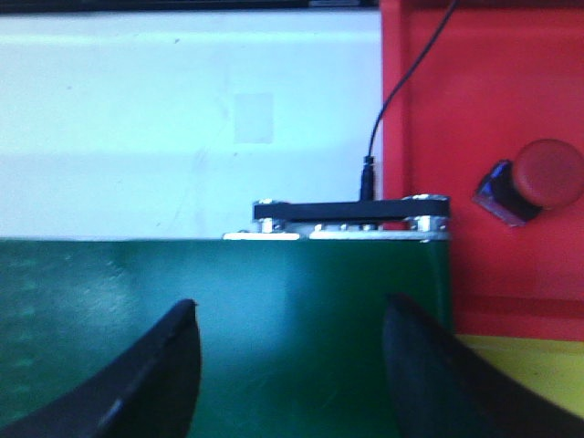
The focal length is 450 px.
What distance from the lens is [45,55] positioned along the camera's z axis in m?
0.37

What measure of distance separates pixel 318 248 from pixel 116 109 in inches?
8.30

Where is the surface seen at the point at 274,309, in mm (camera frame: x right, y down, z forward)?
(-8, 56, 249)

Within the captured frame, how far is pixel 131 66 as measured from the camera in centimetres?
36.1

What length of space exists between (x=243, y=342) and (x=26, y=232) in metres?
0.21

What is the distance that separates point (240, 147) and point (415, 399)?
0.892 feet

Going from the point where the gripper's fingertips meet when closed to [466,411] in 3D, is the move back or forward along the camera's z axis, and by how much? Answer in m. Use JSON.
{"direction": "back", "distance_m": 0.049}

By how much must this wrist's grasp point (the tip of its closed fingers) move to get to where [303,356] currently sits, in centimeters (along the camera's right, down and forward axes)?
(0.5, 4.8, 12.8)

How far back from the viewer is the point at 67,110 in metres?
0.36

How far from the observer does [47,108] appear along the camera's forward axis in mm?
361

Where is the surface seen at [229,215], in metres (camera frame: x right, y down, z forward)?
(-0.044, 0.005, 0.332)

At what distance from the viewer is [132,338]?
253 mm

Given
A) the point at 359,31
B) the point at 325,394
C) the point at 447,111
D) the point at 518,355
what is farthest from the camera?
the point at 359,31

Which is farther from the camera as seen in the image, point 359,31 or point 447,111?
point 359,31

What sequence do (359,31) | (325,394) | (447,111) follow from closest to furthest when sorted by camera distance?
1. (325,394)
2. (447,111)
3. (359,31)

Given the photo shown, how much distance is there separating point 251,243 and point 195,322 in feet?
0.49

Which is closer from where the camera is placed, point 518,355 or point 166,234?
point 518,355

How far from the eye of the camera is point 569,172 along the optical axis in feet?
0.78

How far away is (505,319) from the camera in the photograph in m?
0.27

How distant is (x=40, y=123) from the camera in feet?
1.18

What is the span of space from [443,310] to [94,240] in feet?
0.66

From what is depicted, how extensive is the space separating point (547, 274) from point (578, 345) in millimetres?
47

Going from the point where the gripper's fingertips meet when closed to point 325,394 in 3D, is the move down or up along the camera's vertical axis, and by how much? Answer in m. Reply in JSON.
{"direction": "down", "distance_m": 0.067}

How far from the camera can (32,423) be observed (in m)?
0.06

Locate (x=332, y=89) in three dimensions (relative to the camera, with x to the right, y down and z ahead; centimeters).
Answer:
(3.3, -9.0, 34.3)

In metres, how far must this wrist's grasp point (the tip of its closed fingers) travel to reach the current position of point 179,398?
0.04
